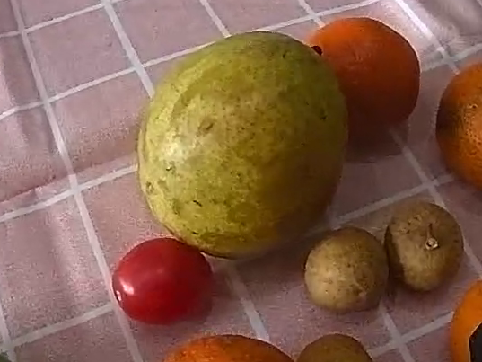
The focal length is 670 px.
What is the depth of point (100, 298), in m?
0.211
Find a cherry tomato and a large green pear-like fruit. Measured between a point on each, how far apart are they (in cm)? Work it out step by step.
Cherry tomato: pixel (162, 280), depth ≈ 19.2 cm
Large green pear-like fruit: pixel (242, 145), depth ≈ 17.3 cm
Gap across the image ≈ 4.2 cm
Depth gap = 19.2 - 17.3 = 1.9 cm
Distance = √(gap across the image² + depth gap²) = √(4.2² + 1.9²) = 4.6 cm
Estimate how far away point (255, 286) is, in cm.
21.3
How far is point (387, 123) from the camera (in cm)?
22.2
